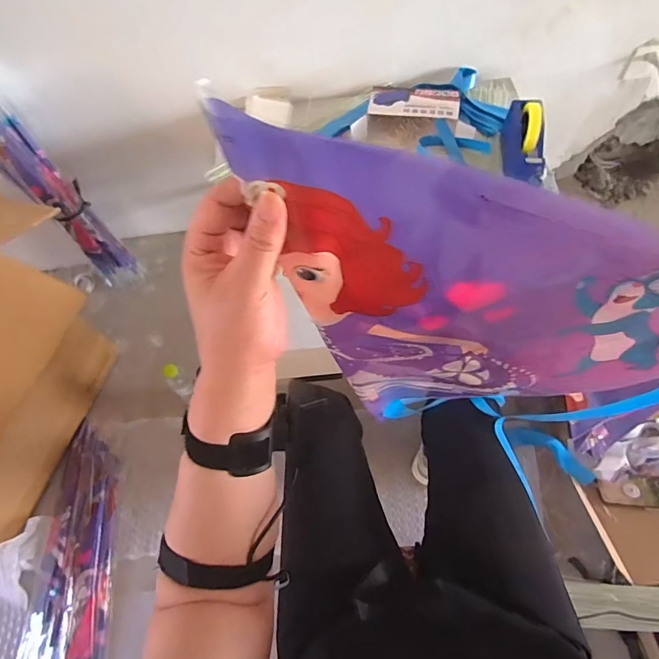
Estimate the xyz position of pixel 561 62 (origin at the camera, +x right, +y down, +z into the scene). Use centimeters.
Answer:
(59.7, -68.7, 110.7)

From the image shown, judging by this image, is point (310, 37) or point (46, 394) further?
point (310, 37)

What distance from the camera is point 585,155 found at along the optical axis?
1.413 metres

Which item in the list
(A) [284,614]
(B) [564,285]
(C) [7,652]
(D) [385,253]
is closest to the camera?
(D) [385,253]

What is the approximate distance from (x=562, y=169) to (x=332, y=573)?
145.0cm

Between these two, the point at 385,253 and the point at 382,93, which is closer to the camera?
the point at 385,253

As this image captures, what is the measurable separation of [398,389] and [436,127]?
72.2 cm

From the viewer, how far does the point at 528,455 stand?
1103 millimetres

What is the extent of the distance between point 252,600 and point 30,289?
882 mm

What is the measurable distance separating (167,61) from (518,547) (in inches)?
51.81

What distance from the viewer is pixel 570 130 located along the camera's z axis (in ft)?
4.284

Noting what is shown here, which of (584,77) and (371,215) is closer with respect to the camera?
(371,215)

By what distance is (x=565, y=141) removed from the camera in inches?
52.96

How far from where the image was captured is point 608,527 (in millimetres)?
1000

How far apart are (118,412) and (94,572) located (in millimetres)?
389

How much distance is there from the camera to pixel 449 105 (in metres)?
0.978

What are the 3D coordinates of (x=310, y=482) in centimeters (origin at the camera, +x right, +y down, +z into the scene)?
(-2.9, 22.9, 64.5)

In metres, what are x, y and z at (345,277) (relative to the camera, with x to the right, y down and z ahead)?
(0.011, -0.037, 0.301)

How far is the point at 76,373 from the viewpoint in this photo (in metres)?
1.131

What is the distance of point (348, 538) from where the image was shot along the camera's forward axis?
0.609 metres

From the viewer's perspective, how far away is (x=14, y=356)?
0.905 metres

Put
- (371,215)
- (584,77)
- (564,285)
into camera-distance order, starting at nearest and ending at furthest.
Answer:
1. (371,215)
2. (564,285)
3. (584,77)

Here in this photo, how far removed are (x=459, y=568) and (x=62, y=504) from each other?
1019 mm
